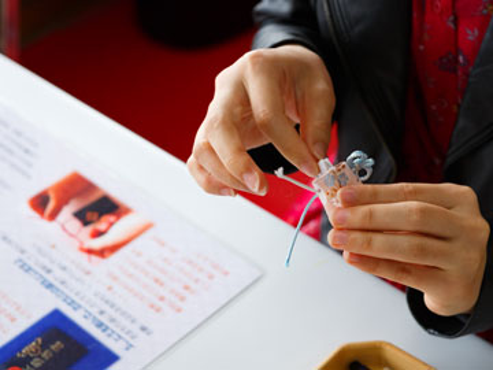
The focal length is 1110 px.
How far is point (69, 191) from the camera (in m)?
0.862
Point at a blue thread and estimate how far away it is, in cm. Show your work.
Location: (299, 229)
Edges: (285, 266), (315, 193)
Span in pixels = sqrt((315 - 285)^2 + (266 - 193)^2) = 79 px
Actual span ≈ 5.3 cm
Depth = focal length * actual span / span in pixels = 1110 * 5.3 / 79 = 74.5 cm
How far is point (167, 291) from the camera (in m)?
0.799
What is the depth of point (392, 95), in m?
0.900
